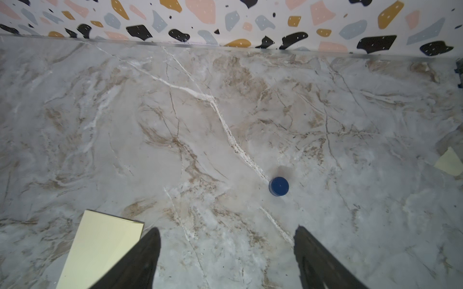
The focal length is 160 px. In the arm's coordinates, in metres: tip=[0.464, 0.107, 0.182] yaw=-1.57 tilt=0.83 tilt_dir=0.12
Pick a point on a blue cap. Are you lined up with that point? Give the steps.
Blue cap: at (278, 186)
Where the gripper would land if it went straight down: (239, 218)
Error right in the image ≈ 0.058 m
Error up in the image ≈ 0.041 m
Image right, in the arm's axes = (cos(yaw), sin(yaw)) = (cos(-1.57), sin(-1.57)) = (0.001, -1.000)
Image up, in the arm's axes = (-sin(yaw), cos(yaw)) = (1.000, 0.001)
Move = error right · image right + error up · image up = 0.058 · (0.001, -1.000) + 0.041 · (1.000, 0.001) = (0.041, -0.058) m
New position = tip + move = (0.464, 0.107) + (0.041, -0.058) = (0.505, 0.049) m
Distance to move = √(0.041² + (-0.058)²) = 0.071 m
Lined up (within 0.02 m)? 0.071 ≥ 0.02, so no
